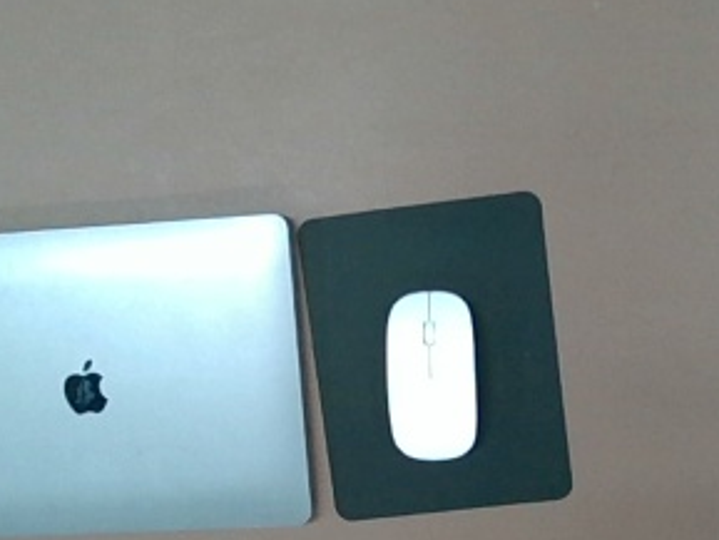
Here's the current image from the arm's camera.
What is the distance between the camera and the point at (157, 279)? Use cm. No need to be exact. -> Approx. 67 centimeters
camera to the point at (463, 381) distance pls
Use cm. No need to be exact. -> Approx. 62 centimeters
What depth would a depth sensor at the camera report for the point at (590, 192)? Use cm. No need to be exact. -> Approx. 63 centimeters
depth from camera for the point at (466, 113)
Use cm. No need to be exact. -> Approx. 64 centimeters
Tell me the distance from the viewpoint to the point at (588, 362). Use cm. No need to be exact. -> Approx. 63 centimeters
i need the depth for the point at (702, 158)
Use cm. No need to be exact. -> Approx. 62 centimeters
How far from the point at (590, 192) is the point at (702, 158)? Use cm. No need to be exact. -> Approx. 8 centimeters
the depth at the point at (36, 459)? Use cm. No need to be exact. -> Approx. 69 centimeters
